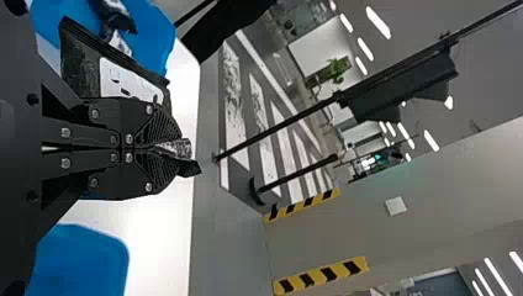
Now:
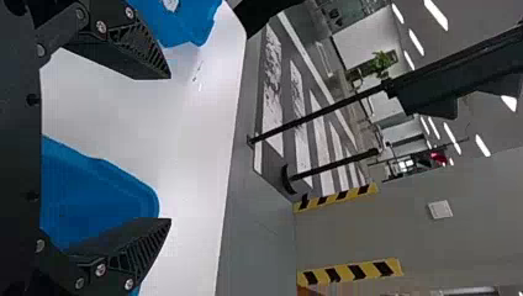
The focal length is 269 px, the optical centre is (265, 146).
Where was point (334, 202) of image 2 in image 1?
[302, 210]
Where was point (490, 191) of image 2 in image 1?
[434, 185]
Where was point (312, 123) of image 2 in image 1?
[276, 134]
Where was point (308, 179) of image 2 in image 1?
[277, 189]
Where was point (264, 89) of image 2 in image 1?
[225, 105]
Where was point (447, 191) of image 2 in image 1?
[401, 188]
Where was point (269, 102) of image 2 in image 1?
[231, 118]
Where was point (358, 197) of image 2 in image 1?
[323, 203]
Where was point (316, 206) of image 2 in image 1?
[285, 215]
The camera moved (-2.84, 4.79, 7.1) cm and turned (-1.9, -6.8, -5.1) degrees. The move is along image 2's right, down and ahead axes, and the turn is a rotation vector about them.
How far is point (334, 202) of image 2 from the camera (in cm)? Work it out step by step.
Same point in image 1: (302, 210)
Lens distortion: small
Without the rotation = (302, 210) rotated by (1.9, 6.8, 5.1) degrees = (329, 206)
Parallax in x = 329 − 334 = -5 px, too small to triangulate
Depth ≈ 237.9 cm
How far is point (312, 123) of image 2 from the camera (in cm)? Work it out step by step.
Same point in image 1: (276, 134)
Lens distortion: small
Without the rotation = (276, 134) rotated by (1.9, 6.8, 5.1) degrees = (310, 127)
Parallax in y = 127 − 123 = 4 px, too small to triangulate
Depth ≈ 428.6 cm
